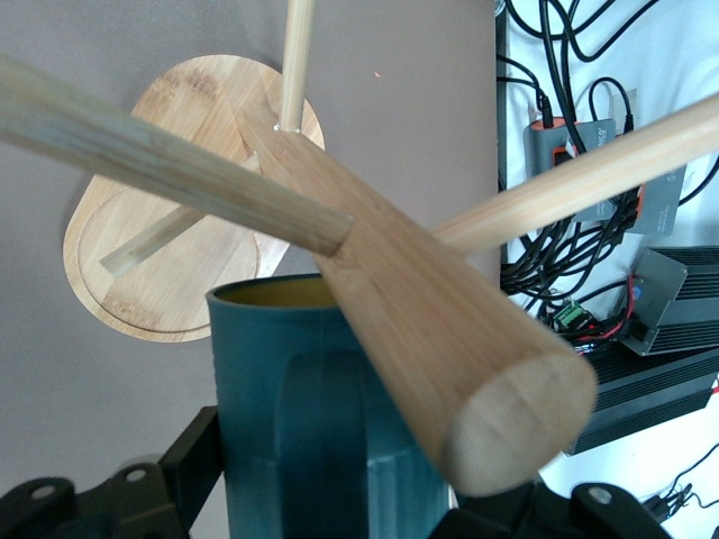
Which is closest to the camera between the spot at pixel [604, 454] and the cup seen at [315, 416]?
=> The cup seen at [315, 416].
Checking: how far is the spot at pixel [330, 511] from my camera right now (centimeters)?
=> 9.2 cm.
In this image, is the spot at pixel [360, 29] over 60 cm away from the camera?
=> No.
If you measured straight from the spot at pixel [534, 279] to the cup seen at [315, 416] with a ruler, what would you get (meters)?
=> 0.405 m.
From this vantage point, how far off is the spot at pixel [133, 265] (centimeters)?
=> 17.9 cm.
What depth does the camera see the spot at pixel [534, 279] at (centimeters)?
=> 45.1 cm.
